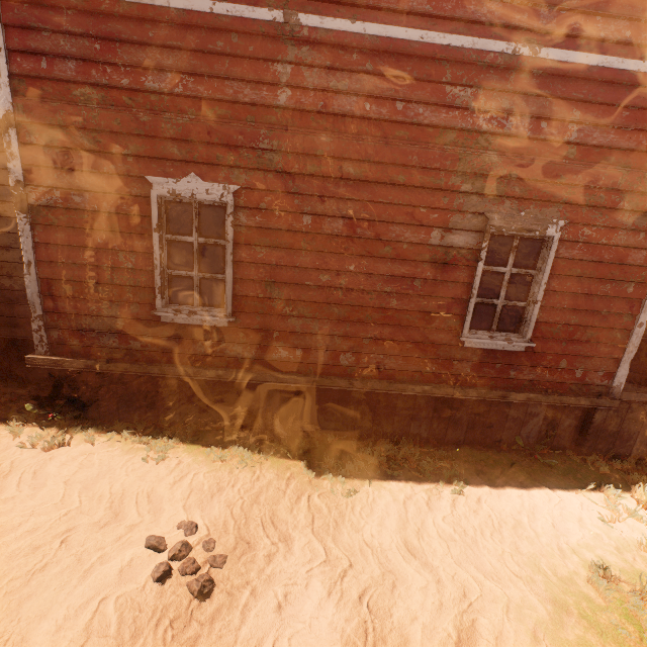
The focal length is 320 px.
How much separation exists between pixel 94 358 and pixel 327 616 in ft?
13.1

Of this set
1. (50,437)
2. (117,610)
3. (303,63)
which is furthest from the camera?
(50,437)

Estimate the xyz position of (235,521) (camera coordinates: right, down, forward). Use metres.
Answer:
(-0.91, 2.04, 3.33)

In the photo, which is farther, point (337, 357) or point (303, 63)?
point (337, 357)

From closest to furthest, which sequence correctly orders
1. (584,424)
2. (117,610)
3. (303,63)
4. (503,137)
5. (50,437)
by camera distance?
(117,610) → (303,63) → (503,137) → (50,437) → (584,424)

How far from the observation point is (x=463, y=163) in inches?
149

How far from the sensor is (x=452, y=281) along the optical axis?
417cm

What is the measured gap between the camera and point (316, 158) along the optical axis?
3725mm

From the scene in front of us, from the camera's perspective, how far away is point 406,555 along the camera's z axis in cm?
317

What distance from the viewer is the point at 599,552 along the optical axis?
3377mm

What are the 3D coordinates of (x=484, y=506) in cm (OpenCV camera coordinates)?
(191, 217, 382)

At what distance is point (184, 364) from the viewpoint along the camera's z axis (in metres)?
4.37

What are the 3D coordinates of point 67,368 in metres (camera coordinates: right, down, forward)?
(-3.35, 0.59, 4.23)

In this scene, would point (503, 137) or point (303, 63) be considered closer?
point (303, 63)

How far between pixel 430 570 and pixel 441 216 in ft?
12.4

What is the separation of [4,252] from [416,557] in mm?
6719

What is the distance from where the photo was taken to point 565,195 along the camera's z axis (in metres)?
3.92

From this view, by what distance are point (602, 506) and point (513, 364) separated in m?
1.93

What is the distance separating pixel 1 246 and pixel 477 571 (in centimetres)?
728

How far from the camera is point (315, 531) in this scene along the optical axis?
131 inches

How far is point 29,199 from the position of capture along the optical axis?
3.74 meters

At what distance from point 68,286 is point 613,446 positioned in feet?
26.4

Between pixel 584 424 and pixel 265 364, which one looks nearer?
pixel 265 364
